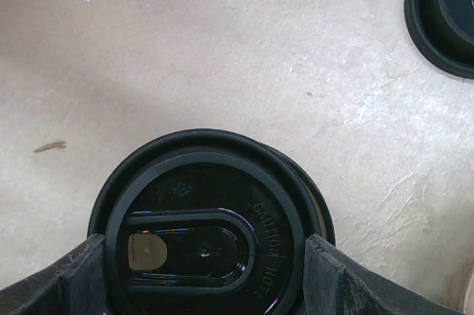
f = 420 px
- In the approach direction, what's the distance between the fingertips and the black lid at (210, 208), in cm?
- Estimated 0.7 centimeters.
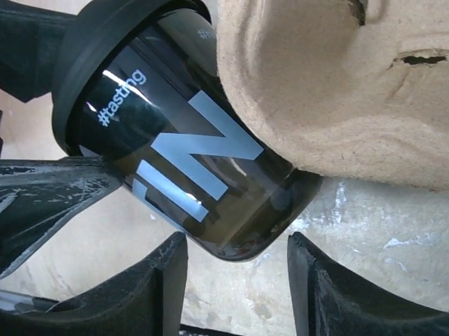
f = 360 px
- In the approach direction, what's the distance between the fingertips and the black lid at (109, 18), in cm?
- Estimated 4.1 centimeters.
